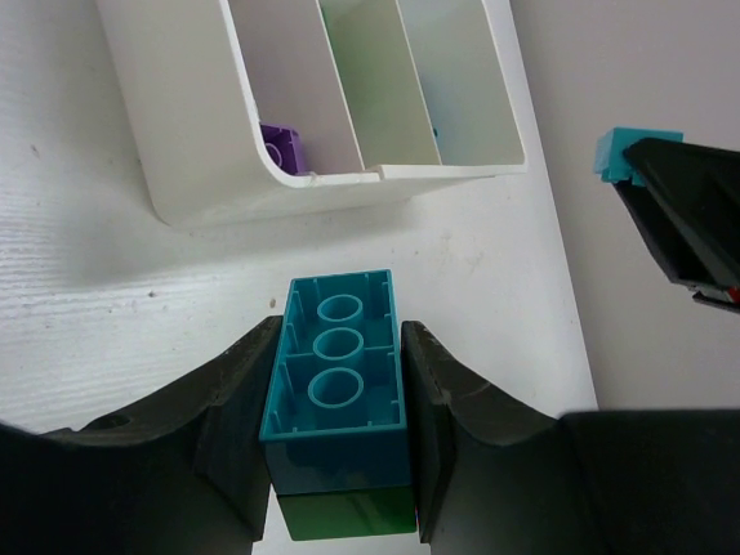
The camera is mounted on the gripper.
The camera sees the long teal plastic brick at (337,377) at a depth of 119 millimetres.
The camera sees point (213,110) at a depth of 179 millimetres.
The camera sees the green plastic brick at (347,513) at a depth of 113 millimetres.
The camera sees point (72,65) at a depth of 216 millimetres.
